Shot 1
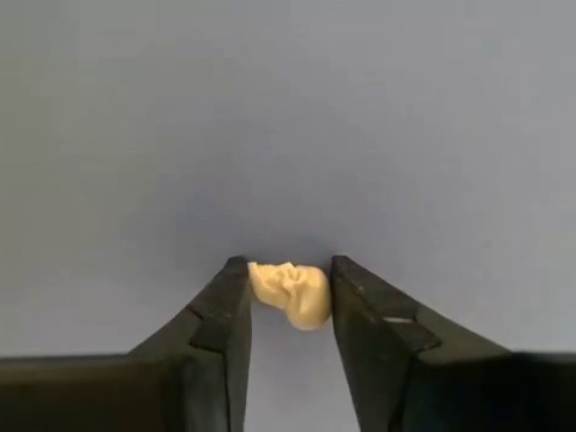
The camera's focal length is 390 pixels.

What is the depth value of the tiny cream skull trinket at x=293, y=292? 0.102 metres
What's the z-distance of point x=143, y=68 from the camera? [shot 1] 0.091 metres
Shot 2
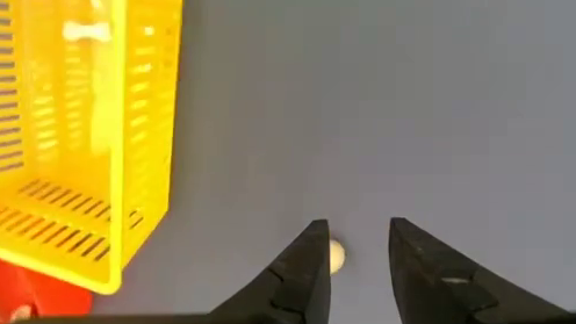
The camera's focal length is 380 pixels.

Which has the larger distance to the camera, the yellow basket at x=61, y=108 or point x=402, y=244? the yellow basket at x=61, y=108
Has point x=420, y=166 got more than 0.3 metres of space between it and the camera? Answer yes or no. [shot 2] no
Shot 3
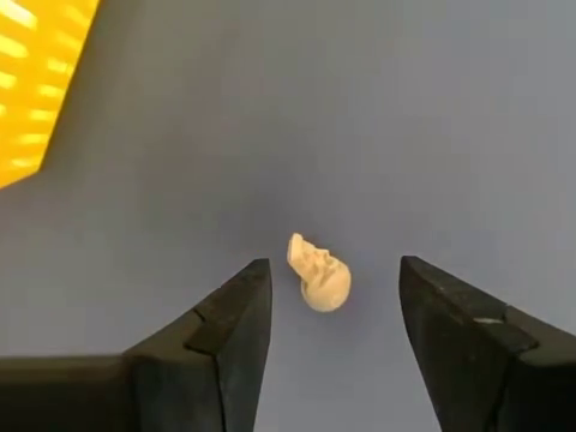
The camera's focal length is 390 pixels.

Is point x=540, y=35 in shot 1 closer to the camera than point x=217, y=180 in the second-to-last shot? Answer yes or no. yes
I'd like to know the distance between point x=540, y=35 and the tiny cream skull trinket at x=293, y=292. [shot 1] 0.088 metres
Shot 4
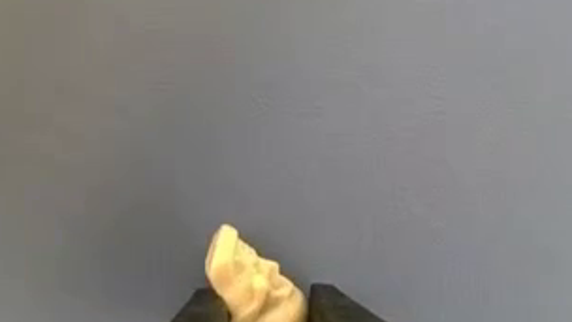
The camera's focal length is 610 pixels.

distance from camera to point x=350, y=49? 0.112 metres
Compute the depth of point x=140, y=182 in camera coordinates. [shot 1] 0.097 metres
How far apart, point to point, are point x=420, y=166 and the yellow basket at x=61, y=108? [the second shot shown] 0.192 metres
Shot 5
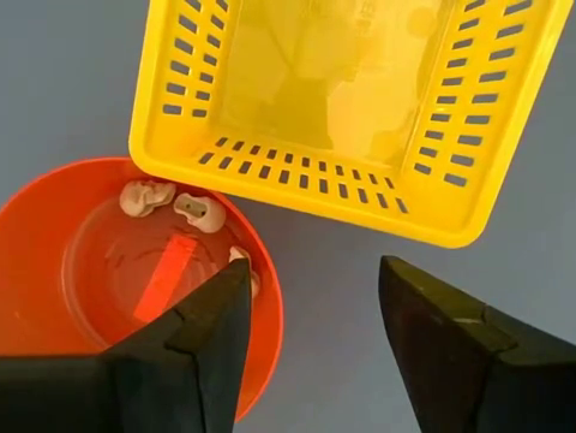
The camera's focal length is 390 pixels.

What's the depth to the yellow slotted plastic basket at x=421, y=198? 0.147 metres
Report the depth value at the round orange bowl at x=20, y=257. 0.153 metres
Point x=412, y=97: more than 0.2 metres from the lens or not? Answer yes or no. no
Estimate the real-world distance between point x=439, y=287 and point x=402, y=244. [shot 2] 0.021 metres
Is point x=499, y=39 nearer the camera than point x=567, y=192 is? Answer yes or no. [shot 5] yes
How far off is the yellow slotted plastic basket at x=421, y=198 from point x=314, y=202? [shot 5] 0.049 metres
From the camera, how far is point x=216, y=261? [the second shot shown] 0.217 metres
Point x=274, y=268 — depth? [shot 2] 0.073 metres
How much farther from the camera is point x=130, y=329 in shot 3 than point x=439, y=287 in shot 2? 0.061 metres
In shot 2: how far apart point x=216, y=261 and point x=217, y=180 0.049 metres
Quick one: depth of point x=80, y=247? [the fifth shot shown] 0.180 metres
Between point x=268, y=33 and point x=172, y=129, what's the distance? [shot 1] 0.033 metres
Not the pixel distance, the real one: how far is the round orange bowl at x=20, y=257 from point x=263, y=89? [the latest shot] 0.122 metres
